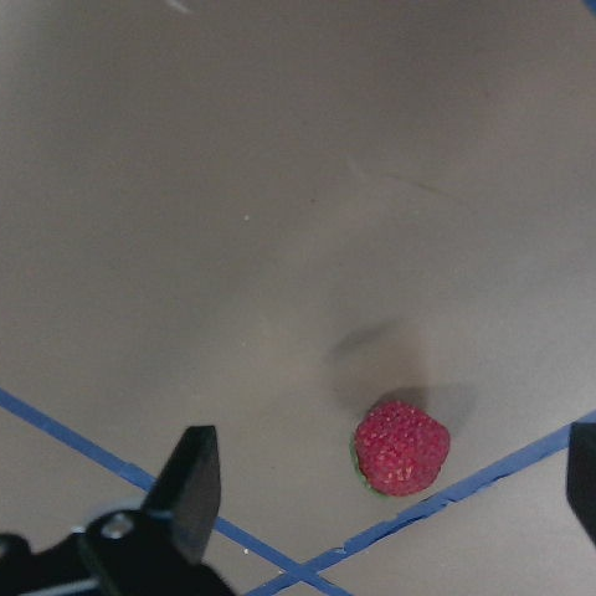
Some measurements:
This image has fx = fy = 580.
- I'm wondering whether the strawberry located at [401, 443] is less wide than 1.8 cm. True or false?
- false
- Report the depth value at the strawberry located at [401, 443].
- 0.187 m
